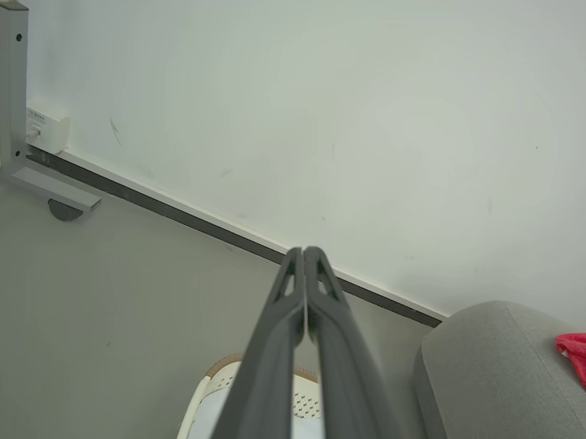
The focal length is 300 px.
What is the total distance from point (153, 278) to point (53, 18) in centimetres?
56.4

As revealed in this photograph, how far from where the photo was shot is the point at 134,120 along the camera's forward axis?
0.685 m

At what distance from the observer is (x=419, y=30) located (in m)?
0.560

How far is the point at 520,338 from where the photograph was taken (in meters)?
0.524

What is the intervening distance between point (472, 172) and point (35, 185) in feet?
3.153

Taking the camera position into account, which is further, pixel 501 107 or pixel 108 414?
pixel 501 107

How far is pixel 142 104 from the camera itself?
665 millimetres

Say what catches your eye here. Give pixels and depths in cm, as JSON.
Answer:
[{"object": "seat", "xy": [486, 371], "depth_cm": 52.6}]

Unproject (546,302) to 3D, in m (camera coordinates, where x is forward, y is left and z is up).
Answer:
(0.889, -0.801, -0.261)

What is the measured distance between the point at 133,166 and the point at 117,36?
0.282 metres

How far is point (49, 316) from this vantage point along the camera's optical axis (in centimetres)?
49.7

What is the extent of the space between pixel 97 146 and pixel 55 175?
122 mm

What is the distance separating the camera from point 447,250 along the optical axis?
817mm

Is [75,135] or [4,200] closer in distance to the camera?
[4,200]

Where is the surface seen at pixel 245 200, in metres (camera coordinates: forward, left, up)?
(0.775, 0.121, 0.049)

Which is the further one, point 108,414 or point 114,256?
point 114,256

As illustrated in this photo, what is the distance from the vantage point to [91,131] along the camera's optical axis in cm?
70.4

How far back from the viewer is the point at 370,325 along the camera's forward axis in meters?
0.851
